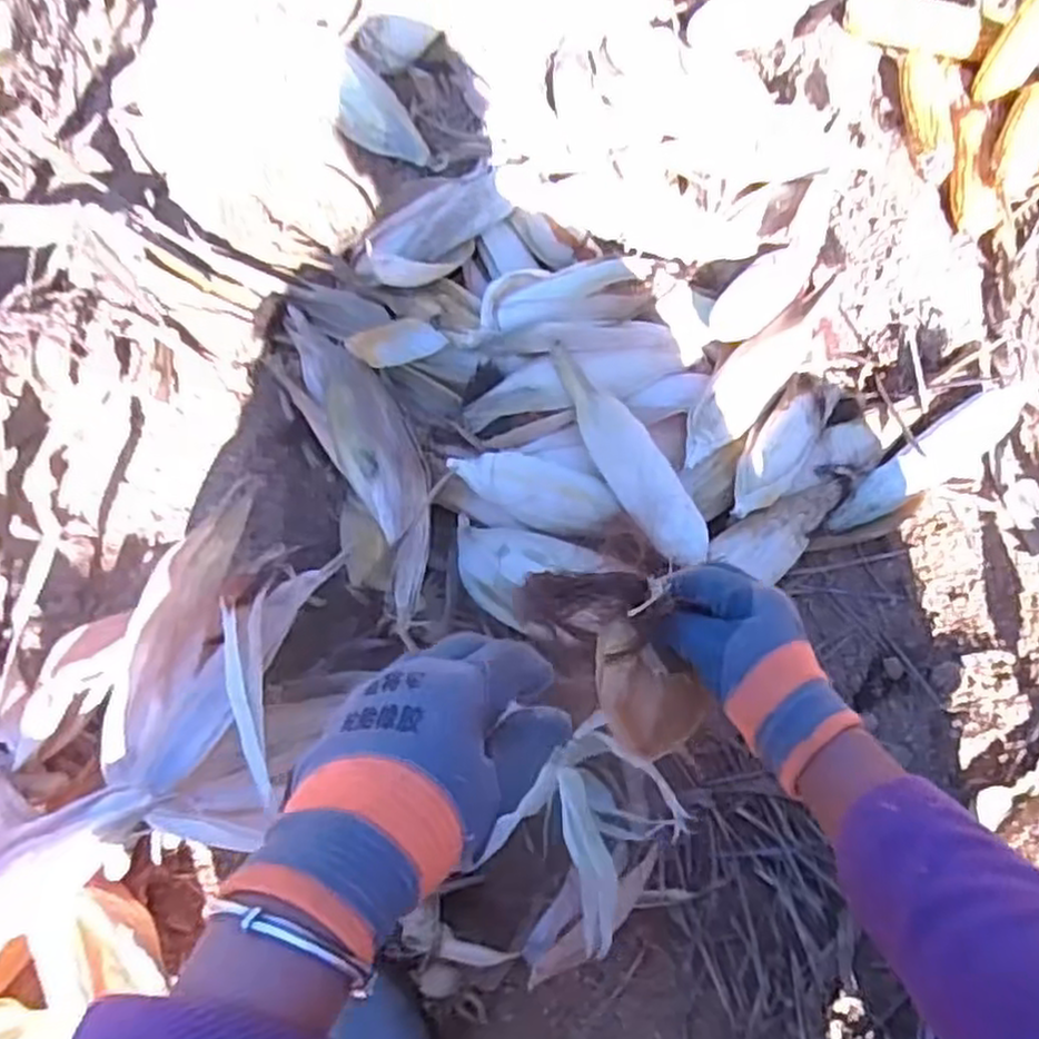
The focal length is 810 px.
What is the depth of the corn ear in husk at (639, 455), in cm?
74.4
